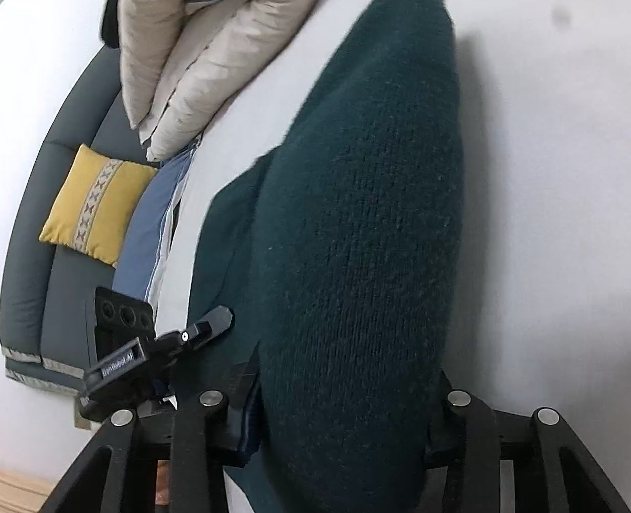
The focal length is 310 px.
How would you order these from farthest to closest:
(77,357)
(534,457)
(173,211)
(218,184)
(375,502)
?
(77,357) → (173,211) → (218,184) → (375,502) → (534,457)

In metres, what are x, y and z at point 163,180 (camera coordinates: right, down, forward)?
(-0.489, -0.245, 0.889)

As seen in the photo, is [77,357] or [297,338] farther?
[77,357]

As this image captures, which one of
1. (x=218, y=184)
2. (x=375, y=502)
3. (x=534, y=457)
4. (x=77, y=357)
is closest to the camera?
(x=534, y=457)

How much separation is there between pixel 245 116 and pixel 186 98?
162 mm

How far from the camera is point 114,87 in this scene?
47.47 inches

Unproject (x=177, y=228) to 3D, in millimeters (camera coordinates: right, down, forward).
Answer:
(-344, -71, 715)

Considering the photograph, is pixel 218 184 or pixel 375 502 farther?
pixel 218 184

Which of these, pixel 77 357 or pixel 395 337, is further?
pixel 77 357

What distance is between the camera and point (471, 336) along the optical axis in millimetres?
116

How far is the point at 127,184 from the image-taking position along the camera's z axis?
1.06m

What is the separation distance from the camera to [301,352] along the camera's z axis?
0.277 feet

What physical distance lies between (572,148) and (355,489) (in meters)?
0.15

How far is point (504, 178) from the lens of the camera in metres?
0.12

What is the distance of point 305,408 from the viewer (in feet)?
0.27

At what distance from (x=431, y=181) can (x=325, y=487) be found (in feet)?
0.33

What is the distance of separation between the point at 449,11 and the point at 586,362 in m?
0.24

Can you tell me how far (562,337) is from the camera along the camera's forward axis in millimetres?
85

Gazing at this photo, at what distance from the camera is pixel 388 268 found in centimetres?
8.3

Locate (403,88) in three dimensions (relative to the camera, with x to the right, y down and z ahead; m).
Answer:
(0.031, -0.061, 0.097)

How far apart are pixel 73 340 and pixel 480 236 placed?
1.58 m

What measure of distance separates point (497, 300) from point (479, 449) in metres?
0.07

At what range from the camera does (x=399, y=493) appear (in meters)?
0.08
